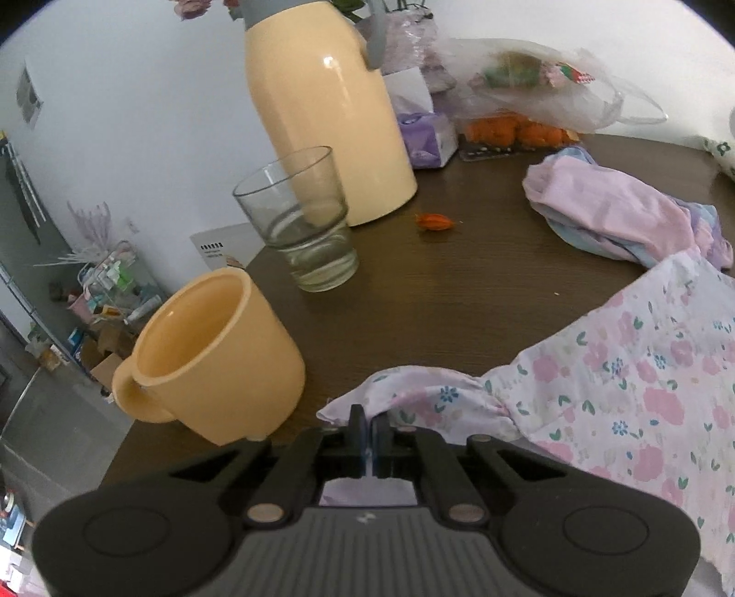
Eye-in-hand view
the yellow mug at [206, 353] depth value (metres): 0.164
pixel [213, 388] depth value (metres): 0.176
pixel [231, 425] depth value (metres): 0.197
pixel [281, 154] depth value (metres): 0.320
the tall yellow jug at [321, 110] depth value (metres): 0.273
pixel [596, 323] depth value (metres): 0.160
